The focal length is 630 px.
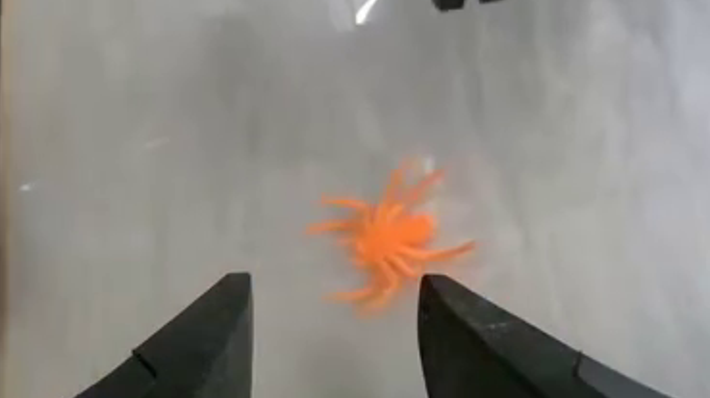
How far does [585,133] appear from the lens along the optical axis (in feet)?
0.439

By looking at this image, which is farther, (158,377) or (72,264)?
(72,264)

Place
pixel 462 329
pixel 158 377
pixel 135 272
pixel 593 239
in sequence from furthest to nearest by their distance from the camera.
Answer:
pixel 135 272
pixel 593 239
pixel 462 329
pixel 158 377

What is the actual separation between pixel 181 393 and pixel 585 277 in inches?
3.38

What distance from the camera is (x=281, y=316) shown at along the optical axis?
0.136 m

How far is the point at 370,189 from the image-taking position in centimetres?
14.2

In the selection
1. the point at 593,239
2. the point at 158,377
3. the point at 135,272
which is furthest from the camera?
the point at 135,272

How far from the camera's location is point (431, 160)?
14.0 cm

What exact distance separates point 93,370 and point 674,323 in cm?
12.3

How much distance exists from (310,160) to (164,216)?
0.040 meters

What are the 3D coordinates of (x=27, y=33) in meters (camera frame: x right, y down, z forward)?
(-0.105, -0.053, 0.192)

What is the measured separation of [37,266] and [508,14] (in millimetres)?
134

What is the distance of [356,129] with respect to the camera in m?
0.148

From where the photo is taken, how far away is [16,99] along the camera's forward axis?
0.599 ft

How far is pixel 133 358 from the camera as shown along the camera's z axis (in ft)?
0.234

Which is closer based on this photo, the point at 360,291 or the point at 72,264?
the point at 360,291

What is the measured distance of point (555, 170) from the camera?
0.133 meters

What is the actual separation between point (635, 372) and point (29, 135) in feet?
0.540

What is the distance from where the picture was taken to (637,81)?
135mm

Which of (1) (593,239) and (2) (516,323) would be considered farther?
(1) (593,239)

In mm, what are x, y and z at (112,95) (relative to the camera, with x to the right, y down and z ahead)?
(-69, -30, 173)

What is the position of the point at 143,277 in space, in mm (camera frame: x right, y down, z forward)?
(-52, 19, 149)

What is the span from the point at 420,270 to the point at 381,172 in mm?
24
